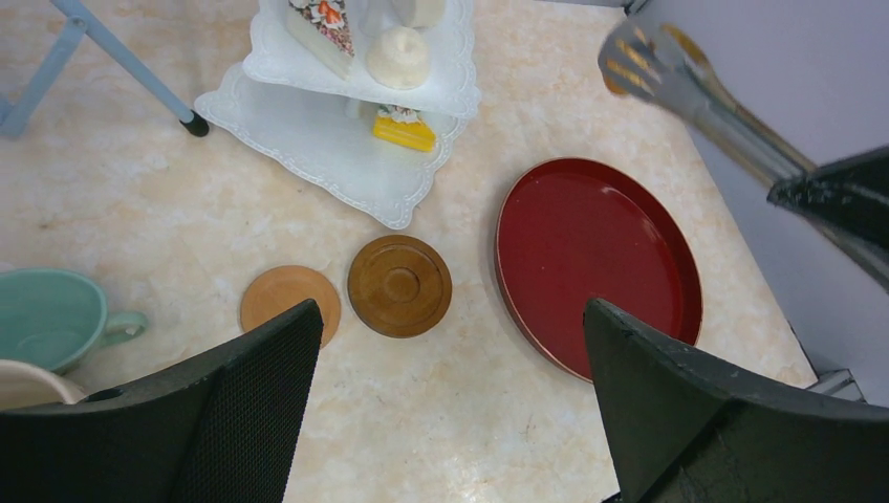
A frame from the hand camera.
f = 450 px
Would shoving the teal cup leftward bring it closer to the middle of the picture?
no
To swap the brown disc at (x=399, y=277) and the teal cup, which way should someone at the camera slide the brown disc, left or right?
left
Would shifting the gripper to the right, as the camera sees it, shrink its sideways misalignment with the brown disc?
no
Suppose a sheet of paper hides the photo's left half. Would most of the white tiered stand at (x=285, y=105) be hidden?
yes
